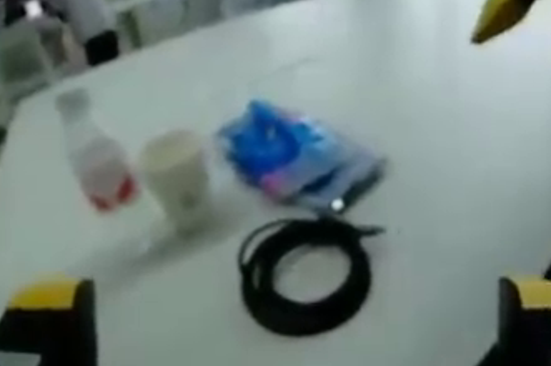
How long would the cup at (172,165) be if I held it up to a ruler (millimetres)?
Physically, the cup at (172,165) is about 101 millimeters in length.
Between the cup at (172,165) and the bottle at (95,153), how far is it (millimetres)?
The direct distance between the bottle at (95,153) and the cup at (172,165) works out to 69 millimeters.
